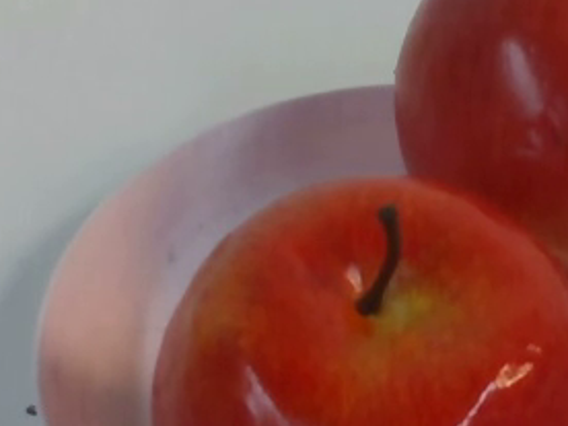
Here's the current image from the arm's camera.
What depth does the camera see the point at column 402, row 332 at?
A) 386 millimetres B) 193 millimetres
B)

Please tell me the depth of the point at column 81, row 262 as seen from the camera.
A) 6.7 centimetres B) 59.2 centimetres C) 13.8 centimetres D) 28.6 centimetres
D)

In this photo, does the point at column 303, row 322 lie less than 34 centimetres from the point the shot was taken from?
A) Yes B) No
A)

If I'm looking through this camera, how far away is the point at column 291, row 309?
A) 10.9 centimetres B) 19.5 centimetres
B)

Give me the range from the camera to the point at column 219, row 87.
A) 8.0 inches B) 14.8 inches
B)

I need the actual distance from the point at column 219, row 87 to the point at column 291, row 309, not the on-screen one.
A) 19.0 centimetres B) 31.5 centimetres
A)

